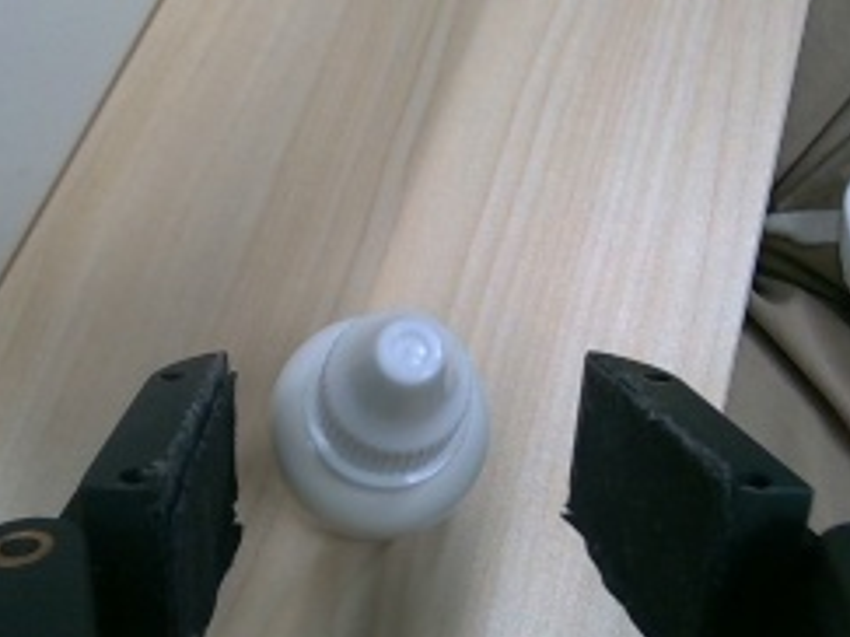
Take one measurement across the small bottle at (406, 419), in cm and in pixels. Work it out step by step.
Physical size ≈ 4.0 cm
Opposite edges: (276, 452), (483, 400)
Size in the image = √((483 − 276)² + (452 − 400)²) = 213 px
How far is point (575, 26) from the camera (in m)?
0.184
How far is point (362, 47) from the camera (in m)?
0.179
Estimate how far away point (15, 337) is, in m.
0.157
